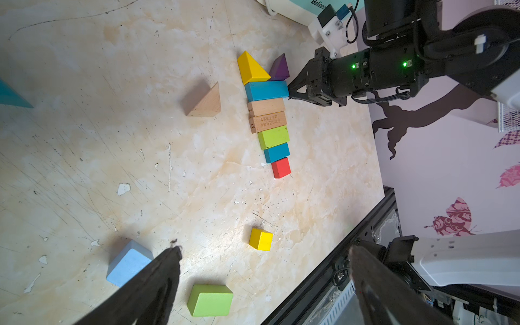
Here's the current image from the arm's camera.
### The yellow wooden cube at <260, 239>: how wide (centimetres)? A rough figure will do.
3 centimetres

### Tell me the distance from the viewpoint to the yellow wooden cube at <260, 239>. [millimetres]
280 millimetres

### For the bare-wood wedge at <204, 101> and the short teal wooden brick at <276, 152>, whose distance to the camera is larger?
the short teal wooden brick

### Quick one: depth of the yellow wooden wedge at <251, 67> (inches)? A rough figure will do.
11 inches

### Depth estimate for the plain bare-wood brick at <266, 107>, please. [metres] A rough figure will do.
0.32 metres

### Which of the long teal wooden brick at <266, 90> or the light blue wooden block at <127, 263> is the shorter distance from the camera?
the light blue wooden block

